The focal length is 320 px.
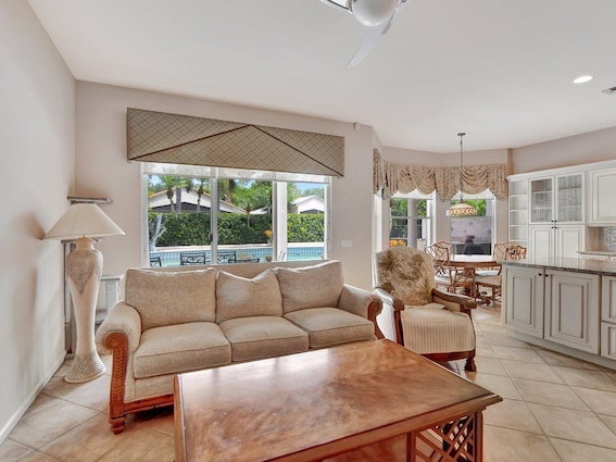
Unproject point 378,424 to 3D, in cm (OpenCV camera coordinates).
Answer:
(27, 74, 123)

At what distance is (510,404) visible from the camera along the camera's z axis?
226 cm

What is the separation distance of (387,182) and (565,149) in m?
2.96

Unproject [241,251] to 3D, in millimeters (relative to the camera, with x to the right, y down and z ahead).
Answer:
(-883, 274, 4223)

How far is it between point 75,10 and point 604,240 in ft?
23.2

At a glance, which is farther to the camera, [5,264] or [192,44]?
[192,44]

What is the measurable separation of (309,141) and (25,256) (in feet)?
10.7

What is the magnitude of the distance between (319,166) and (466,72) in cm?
199

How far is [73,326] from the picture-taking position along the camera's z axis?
3.01 meters

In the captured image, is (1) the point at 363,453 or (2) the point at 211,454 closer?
(2) the point at 211,454

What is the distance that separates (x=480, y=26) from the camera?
2.46 m

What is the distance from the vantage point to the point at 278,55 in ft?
9.34

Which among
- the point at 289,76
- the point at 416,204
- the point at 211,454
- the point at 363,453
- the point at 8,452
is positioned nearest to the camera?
the point at 211,454

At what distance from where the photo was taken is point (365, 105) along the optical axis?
4.04m

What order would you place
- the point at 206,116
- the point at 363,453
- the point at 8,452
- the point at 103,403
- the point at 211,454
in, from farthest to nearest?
1. the point at 206,116
2. the point at 103,403
3. the point at 8,452
4. the point at 363,453
5. the point at 211,454

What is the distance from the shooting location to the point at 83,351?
2599mm

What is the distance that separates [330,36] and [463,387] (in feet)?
8.43

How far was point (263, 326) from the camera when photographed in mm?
2442

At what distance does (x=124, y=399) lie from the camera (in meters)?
1.93

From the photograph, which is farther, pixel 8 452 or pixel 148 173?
pixel 148 173

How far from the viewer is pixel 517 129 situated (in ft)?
16.5

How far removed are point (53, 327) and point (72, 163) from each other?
163cm

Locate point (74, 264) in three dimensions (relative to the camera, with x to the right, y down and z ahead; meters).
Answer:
(-1.87, 0.27, 2.52)
